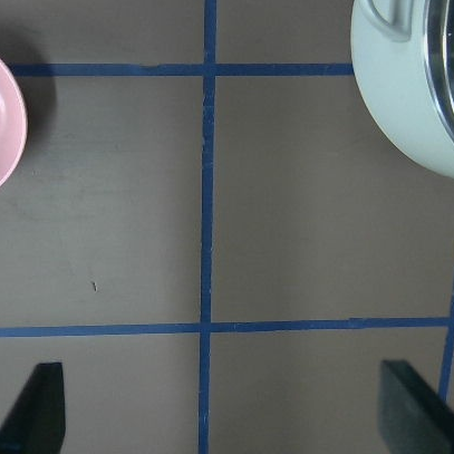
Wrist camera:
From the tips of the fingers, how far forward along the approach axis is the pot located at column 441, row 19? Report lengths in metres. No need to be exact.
0.16
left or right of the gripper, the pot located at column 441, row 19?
right
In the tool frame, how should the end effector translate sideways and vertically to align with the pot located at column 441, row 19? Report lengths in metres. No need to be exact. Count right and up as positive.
0.14, 0.14
